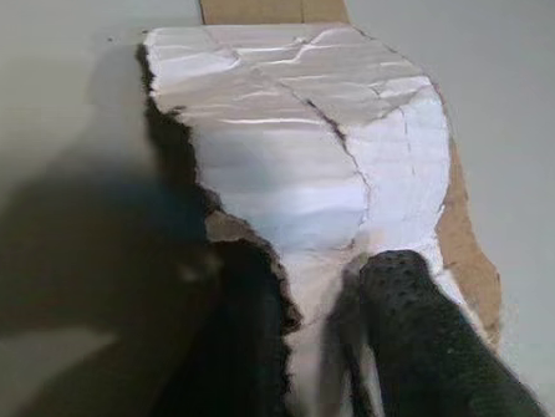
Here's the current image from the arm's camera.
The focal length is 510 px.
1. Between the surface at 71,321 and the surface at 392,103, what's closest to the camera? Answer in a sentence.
The nearer to the camera, of the surface at 71,321 and the surface at 392,103, is the surface at 71,321.
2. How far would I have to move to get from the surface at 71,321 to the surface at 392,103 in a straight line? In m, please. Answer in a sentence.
distance from the surface at 71,321 to the surface at 392,103 is roughly 0.083 m
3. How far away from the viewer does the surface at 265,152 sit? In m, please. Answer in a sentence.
The depth of the surface at 265,152 is 0.092 m.
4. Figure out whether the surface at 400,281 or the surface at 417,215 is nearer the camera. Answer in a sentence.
Between the surface at 400,281 and the surface at 417,215, the nearer to the camera turns out to be the surface at 400,281.
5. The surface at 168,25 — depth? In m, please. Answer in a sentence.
From where the picture was taken, the surface at 168,25 is about 0.133 m away.
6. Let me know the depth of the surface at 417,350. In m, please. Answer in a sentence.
From the viewpoint of this photo, the surface at 417,350 is 0.069 m away.
